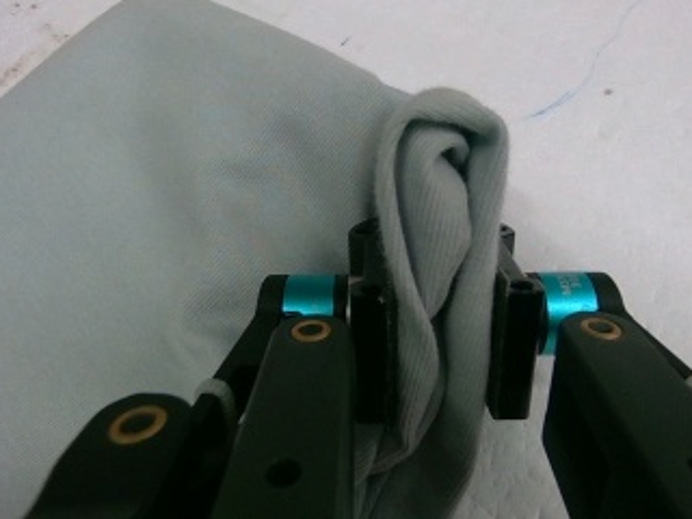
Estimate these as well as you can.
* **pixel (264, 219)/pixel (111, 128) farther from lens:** pixel (111, 128)
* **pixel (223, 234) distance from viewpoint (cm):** 12
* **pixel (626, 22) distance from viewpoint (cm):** 15
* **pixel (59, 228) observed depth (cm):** 13
